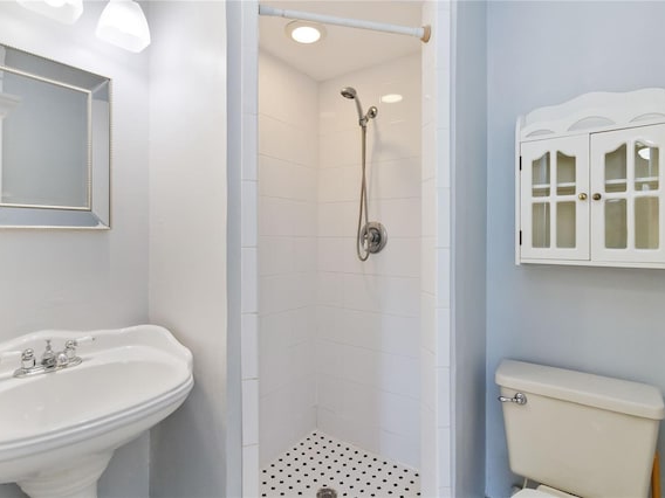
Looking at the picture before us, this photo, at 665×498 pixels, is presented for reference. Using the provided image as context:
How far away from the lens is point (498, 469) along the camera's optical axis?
5.05ft

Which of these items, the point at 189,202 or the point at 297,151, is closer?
the point at 189,202

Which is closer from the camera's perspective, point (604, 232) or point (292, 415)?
point (604, 232)

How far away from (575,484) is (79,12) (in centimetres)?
227

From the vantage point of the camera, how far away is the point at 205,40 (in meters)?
1.23

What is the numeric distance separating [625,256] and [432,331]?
67cm

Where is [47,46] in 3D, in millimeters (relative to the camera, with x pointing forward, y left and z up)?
(1231, 958, 683)

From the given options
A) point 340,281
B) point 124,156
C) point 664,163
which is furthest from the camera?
point 340,281

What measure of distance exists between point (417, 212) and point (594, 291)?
81 centimetres

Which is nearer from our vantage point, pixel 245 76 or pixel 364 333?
pixel 245 76

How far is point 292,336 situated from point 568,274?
4.51 feet

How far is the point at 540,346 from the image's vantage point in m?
1.47

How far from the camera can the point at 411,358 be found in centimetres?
189

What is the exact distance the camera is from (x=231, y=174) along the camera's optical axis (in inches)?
45.9

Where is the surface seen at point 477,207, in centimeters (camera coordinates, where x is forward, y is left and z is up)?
(145, -58, 17)

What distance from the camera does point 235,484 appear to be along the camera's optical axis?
3.85ft

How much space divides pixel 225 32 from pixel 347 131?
101 cm

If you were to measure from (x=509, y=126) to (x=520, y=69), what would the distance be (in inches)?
9.2

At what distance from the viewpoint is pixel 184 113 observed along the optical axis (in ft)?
4.36

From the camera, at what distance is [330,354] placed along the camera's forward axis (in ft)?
7.15

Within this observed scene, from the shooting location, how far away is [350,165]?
6.79 feet

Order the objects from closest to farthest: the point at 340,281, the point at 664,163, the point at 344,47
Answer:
the point at 664,163 < the point at 344,47 < the point at 340,281

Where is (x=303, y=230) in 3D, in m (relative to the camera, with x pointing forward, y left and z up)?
(2.12, 0.17, 0.11)
